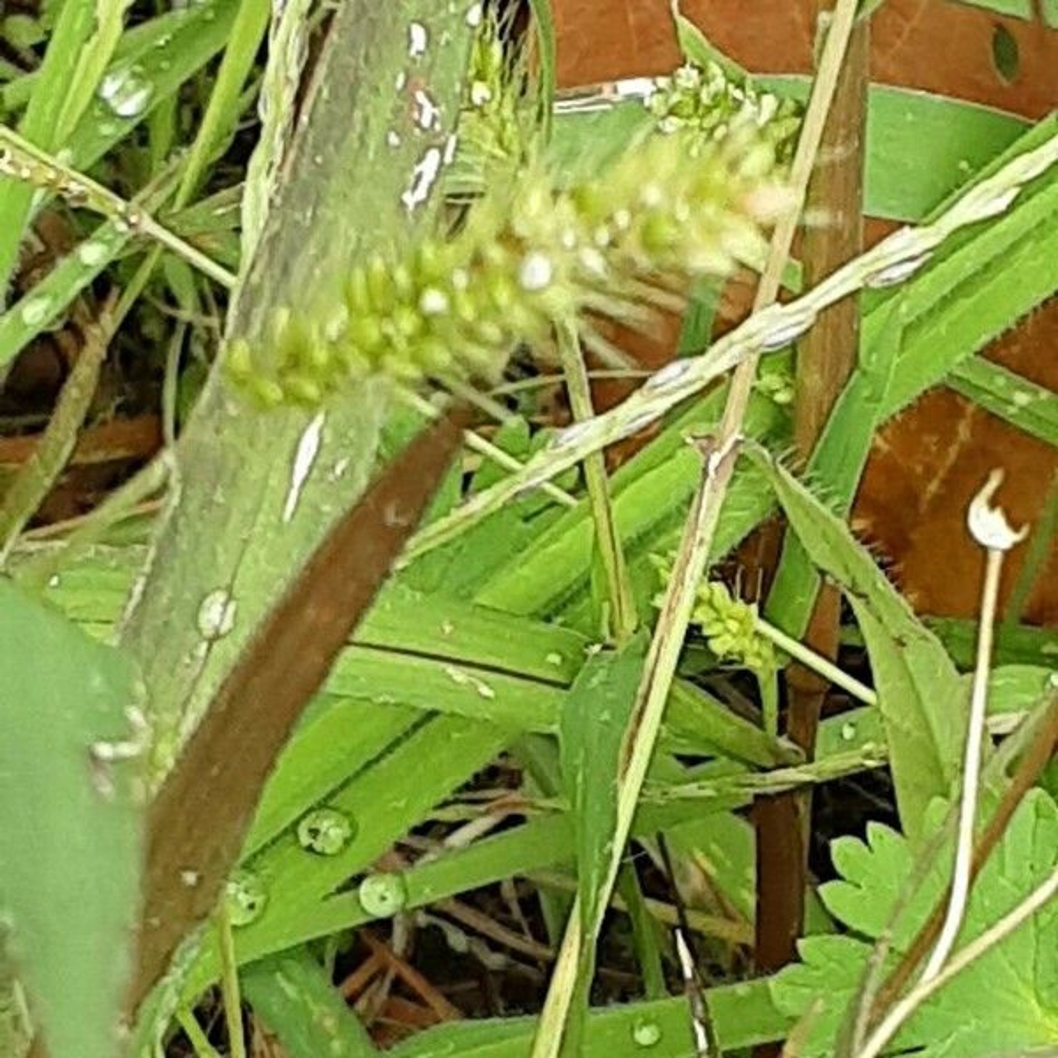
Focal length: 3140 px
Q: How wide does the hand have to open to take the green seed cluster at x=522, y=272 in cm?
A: 1.0 centimeters
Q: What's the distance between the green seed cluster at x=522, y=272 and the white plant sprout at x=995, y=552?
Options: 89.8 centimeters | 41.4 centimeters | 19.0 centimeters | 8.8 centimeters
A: 8.8 centimeters
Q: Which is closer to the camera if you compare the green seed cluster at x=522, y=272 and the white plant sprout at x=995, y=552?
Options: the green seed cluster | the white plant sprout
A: the green seed cluster
